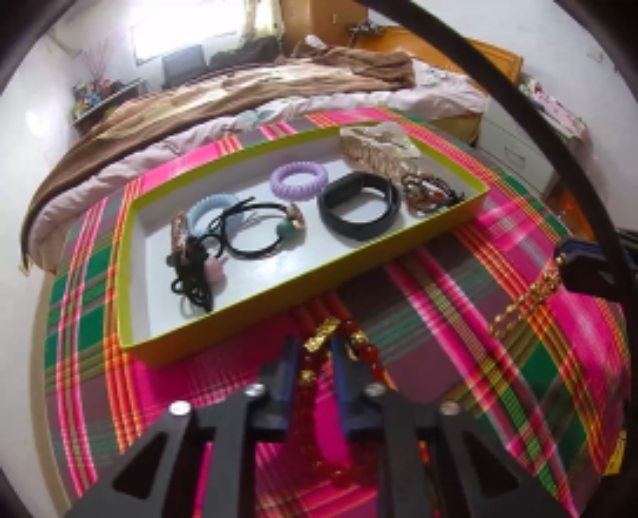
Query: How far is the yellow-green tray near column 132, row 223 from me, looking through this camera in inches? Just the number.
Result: 6.3
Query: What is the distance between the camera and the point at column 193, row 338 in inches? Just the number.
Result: 4.4
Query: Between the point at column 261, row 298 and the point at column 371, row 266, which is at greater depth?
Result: point at column 371, row 266
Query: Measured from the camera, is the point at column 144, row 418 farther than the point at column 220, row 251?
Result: no
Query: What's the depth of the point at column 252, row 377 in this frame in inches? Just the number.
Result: 4.7
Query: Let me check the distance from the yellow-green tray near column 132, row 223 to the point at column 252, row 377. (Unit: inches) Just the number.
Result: 6.4
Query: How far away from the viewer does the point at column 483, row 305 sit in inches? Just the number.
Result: 5.4
